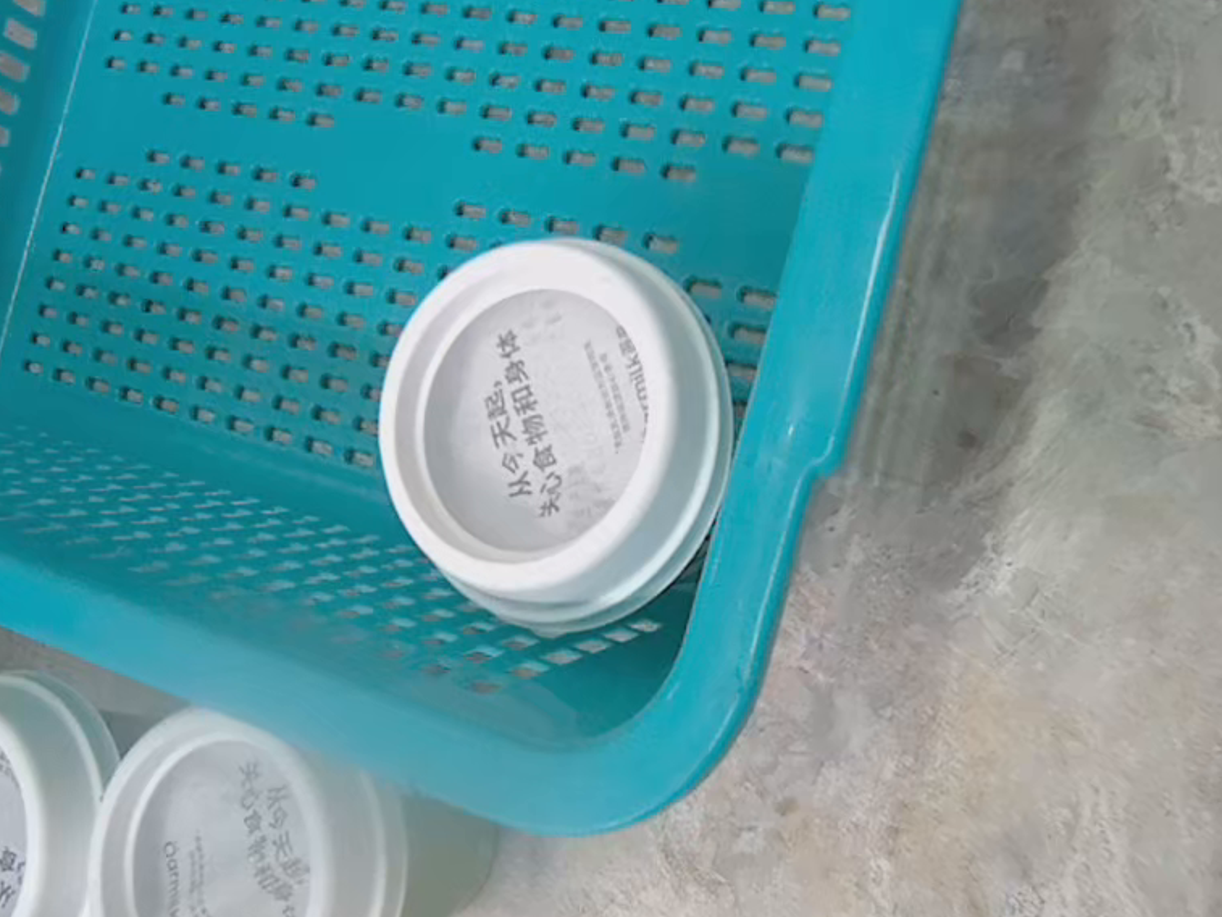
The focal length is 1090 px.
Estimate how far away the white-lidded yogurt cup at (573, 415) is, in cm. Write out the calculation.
Real size ≈ 6.9 cm
Endpoints: (429, 560), (690, 298)
Apparent size = √((690 − 429)² + (560 − 298)²) = 370 px
Depth = focal length × real size ÷ apparent size = 1090 × 6.9 ÷ 370 = 20.3 cm
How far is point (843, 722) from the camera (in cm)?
26.4
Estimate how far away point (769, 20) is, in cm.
28.9
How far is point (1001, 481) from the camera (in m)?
0.258
